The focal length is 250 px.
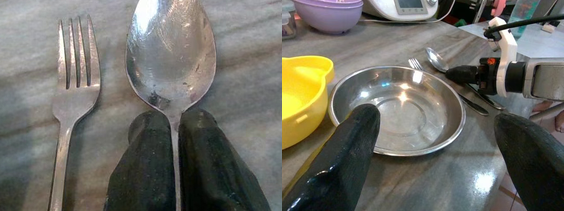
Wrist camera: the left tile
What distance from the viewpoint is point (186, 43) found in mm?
118

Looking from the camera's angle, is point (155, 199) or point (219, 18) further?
point (219, 18)

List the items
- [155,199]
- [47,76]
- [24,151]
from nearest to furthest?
[155,199], [24,151], [47,76]

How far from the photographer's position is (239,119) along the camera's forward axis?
3.63 inches

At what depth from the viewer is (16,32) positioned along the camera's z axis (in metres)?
0.151

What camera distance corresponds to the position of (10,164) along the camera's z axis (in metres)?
0.101

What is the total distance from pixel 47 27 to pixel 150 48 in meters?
0.068

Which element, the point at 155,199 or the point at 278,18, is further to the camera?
the point at 278,18

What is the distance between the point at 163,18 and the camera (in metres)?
0.120

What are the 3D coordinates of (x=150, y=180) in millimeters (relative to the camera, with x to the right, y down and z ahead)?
(2, 18, 62)

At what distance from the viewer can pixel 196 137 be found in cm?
8.2

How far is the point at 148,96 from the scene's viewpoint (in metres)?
0.113

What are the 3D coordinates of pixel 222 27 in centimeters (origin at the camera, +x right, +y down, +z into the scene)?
(3.8, -3.7, 11.6)

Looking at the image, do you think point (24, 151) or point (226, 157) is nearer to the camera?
point (226, 157)

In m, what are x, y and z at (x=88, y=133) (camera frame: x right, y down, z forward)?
(-0.021, 0.011, 0.102)

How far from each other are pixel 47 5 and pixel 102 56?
0.230 ft

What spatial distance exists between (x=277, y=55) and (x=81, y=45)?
0.093 m

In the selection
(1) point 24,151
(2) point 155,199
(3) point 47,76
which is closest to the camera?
(2) point 155,199

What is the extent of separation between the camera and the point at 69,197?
0.089m

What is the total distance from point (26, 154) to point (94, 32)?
0.228 feet

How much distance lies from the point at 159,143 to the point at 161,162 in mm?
12

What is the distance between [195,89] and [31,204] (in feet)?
0.259

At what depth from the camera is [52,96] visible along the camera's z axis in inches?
4.57
